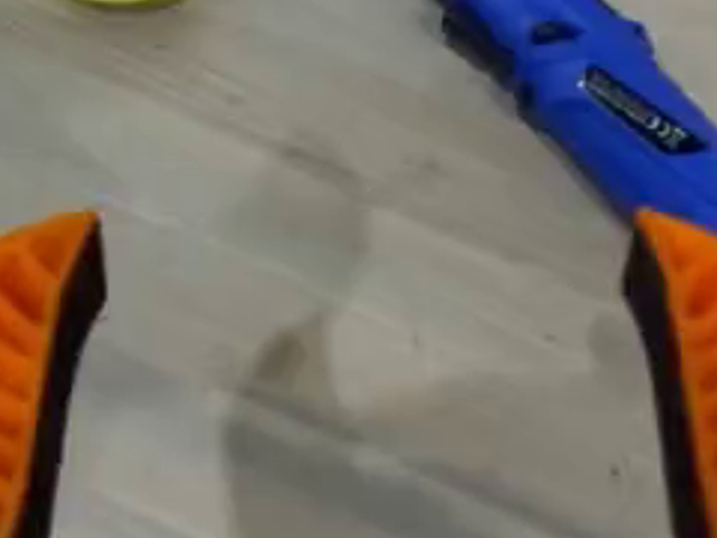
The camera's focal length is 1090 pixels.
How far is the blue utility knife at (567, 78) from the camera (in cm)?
41.6
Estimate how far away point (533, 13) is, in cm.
40.9
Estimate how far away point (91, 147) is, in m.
0.439
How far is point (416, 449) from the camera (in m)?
0.421
